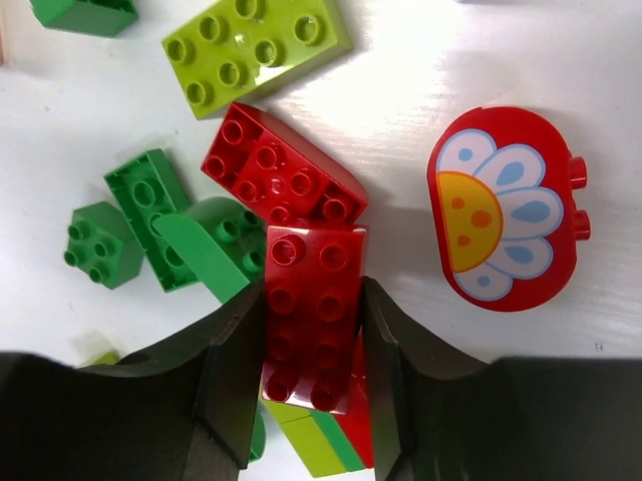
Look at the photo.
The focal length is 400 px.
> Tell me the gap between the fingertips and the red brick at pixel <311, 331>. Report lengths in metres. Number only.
0.024
